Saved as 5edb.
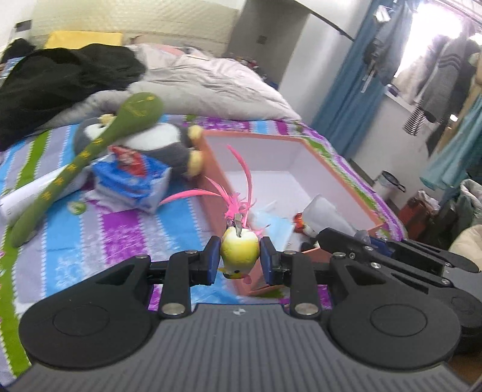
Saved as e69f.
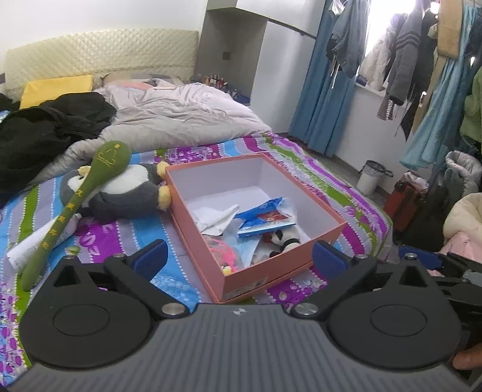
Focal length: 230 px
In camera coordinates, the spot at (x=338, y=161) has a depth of 236.8 cm.
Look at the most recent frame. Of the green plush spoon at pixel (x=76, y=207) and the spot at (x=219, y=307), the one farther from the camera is the green plush spoon at pixel (x=76, y=207).
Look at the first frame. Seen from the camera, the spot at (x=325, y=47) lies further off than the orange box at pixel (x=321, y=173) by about 120.3 cm.
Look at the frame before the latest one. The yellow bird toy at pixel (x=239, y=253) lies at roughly 13.6 cm from the camera.
